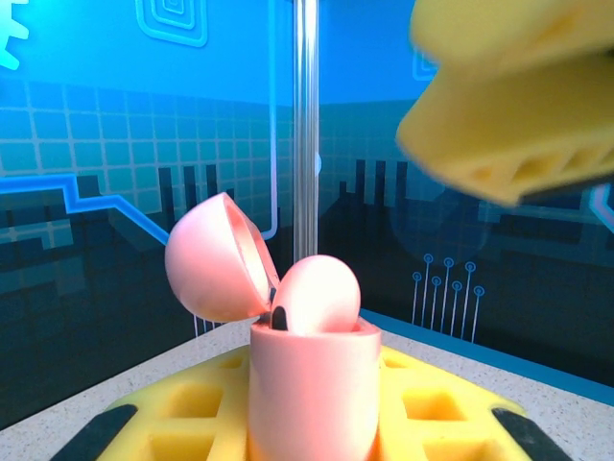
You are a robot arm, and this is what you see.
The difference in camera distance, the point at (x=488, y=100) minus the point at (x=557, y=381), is -46 centimeters.
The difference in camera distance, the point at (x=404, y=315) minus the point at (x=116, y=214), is 20 centimeters.
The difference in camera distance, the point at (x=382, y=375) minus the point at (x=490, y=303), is -55 centimeters.
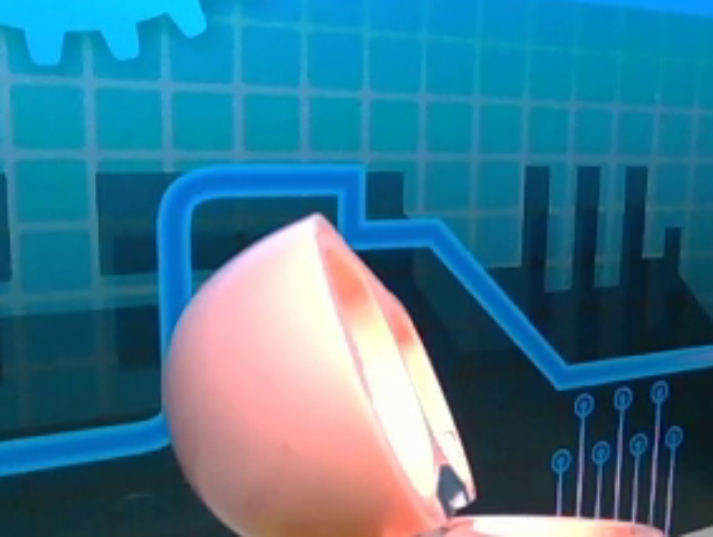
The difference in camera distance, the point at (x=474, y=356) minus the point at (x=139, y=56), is 11 centimeters.
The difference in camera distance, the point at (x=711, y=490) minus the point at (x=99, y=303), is 23 centimeters.
